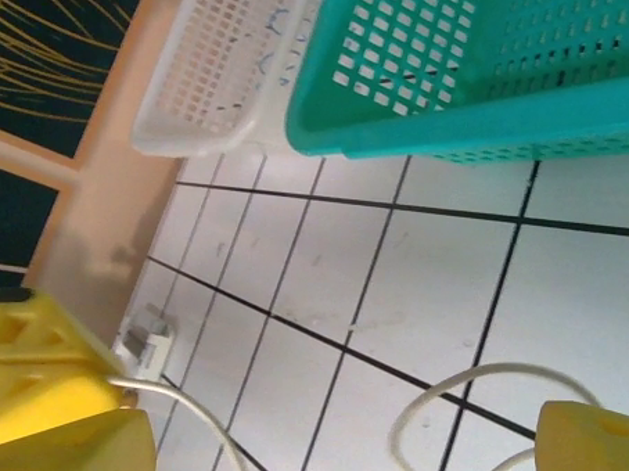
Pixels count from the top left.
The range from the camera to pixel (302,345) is 39.4 cm.
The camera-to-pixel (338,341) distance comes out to 36.7 cm.
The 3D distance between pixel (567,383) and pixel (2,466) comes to 23.0 cm.
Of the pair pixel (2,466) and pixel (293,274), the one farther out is pixel (293,274).
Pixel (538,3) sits 32.1 cm from the camera.
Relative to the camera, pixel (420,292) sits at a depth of 32.5 cm.
